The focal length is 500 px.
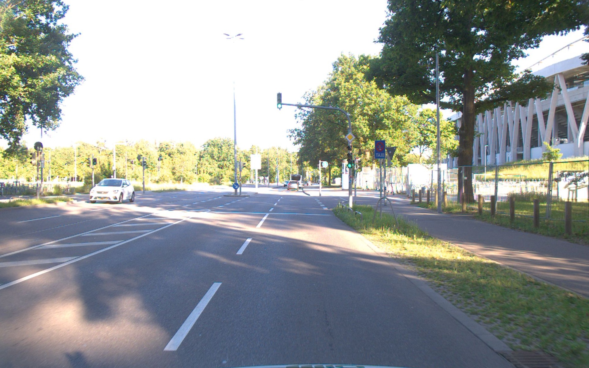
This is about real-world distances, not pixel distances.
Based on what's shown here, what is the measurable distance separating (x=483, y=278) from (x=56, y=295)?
20.3ft

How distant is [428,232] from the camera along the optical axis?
568 inches

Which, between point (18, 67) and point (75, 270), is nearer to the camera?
point (75, 270)

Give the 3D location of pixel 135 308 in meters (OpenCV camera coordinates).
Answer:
(-1.96, 1.46, 5.94)

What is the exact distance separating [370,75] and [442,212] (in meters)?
9.82

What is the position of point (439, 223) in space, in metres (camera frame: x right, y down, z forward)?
(4.82, 1.40, 17.08)

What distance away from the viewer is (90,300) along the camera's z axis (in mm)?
6265

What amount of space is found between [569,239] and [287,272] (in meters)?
7.93

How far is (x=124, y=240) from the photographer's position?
12287 mm

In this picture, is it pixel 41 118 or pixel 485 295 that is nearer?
pixel 485 295

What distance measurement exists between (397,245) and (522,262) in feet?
10.8

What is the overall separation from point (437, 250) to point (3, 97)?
86.7 feet

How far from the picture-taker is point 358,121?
7432 cm

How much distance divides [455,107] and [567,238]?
15.1 meters

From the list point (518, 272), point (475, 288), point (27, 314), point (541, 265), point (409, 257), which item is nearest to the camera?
point (27, 314)

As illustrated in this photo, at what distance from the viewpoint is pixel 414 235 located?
13.9 meters

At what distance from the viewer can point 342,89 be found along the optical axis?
73945 mm

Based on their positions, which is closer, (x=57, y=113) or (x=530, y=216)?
(x=530, y=216)

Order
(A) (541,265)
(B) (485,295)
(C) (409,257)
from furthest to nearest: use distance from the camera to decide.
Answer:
(C) (409,257) > (A) (541,265) > (B) (485,295)

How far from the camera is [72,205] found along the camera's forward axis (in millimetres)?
25148

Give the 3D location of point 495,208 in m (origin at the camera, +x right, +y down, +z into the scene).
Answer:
(7.82, 1.06, 19.74)

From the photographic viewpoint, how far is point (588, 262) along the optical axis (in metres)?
9.24

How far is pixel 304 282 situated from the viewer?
7.63 meters
